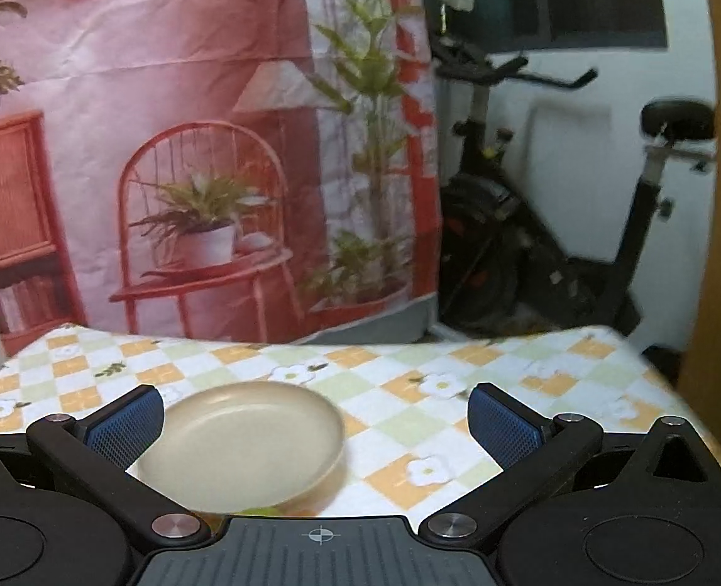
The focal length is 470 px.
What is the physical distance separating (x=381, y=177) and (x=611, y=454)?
1.240 metres

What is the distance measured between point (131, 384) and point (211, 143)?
2.063ft

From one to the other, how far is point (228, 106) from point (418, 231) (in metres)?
0.672

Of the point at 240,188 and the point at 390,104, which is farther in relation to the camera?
the point at 390,104

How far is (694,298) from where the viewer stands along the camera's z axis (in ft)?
3.678

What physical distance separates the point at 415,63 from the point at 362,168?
1.172 feet

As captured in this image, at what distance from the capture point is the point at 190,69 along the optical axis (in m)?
0.892

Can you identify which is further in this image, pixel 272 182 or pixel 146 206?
pixel 272 182

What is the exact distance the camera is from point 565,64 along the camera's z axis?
49.81 inches

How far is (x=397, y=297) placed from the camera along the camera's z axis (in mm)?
1421

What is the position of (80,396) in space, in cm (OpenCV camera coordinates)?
(-34.8, 13.4, 50.5)

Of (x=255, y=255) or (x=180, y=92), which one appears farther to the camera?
(x=255, y=255)

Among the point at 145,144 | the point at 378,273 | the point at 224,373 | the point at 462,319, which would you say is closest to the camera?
the point at 224,373

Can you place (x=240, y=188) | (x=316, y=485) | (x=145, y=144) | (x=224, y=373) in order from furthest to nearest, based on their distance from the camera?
(x=240, y=188) → (x=145, y=144) → (x=224, y=373) → (x=316, y=485)

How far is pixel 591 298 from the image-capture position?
1129mm

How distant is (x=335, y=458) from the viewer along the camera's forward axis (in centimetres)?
37.6

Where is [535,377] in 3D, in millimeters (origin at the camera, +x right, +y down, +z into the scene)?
(204, 98, 511)

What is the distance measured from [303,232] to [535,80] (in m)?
0.882

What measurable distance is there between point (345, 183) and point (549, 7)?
1.026 meters

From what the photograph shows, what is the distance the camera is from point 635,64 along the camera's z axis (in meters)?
1.073

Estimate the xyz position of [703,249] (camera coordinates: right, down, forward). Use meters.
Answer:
(0.981, -0.111, 1.069)

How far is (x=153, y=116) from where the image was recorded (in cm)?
87.8

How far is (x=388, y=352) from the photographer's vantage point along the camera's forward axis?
0.599 meters
